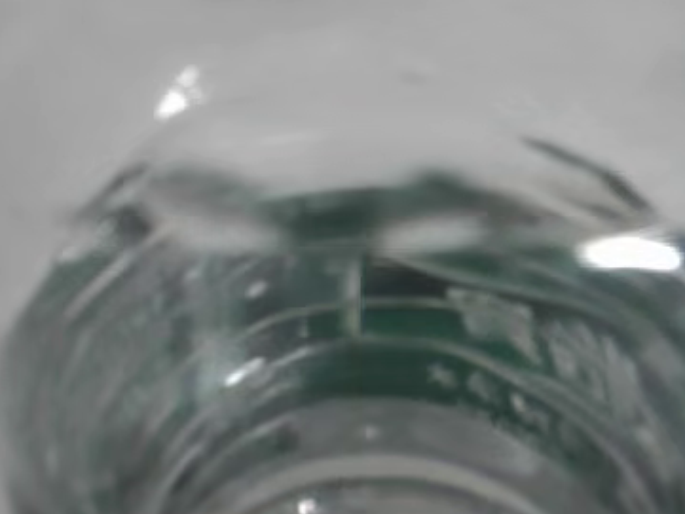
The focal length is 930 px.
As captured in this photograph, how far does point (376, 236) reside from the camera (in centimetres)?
28.4

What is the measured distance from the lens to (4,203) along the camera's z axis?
11.59 inches

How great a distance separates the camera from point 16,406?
8.13 inches

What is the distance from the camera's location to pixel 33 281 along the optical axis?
0.25m

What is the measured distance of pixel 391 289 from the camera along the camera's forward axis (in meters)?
0.25

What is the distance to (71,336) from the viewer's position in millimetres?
227

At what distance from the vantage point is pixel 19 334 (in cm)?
22.9

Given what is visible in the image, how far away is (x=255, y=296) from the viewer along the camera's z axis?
9.69 inches
